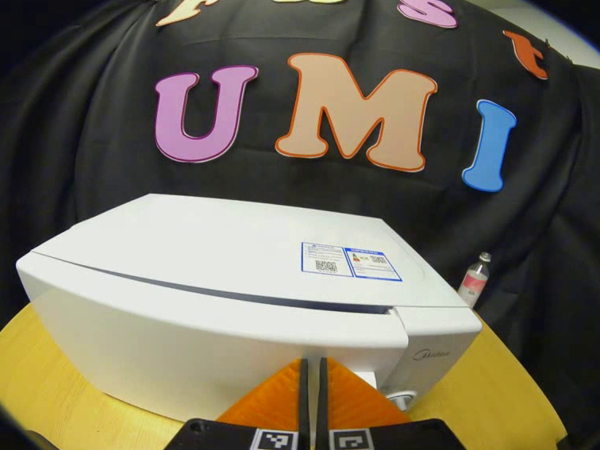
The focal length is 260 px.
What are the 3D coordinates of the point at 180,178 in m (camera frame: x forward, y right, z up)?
(0.626, -0.323, 0.151)

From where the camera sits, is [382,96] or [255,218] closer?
[255,218]

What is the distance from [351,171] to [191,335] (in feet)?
1.699

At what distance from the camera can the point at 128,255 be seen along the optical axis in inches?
6.52

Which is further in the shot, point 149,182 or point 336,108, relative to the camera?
point 149,182

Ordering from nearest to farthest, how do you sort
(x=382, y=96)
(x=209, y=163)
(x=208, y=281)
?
(x=208, y=281), (x=382, y=96), (x=209, y=163)

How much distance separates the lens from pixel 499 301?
0.637 meters

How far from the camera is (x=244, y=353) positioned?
0.123 m

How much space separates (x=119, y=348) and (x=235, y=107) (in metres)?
0.592

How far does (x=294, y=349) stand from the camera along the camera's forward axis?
121 millimetres

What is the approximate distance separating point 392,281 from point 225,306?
4.90 inches

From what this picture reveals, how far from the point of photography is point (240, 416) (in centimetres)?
7.1

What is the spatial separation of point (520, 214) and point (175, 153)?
98.7 cm

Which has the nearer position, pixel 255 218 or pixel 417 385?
pixel 417 385

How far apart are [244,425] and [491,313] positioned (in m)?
0.946

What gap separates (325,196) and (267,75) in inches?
14.47

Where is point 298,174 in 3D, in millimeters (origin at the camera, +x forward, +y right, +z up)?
(576, -4, 134)

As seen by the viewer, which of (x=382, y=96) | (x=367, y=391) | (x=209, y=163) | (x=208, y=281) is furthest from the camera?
(x=209, y=163)

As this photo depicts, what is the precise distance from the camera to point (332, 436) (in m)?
0.056

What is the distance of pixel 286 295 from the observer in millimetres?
148

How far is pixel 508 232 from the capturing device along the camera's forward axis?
0.551 m

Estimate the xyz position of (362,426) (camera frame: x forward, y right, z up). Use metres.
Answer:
(0.064, 0.023, -0.085)

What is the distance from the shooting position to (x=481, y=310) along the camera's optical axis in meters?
0.654
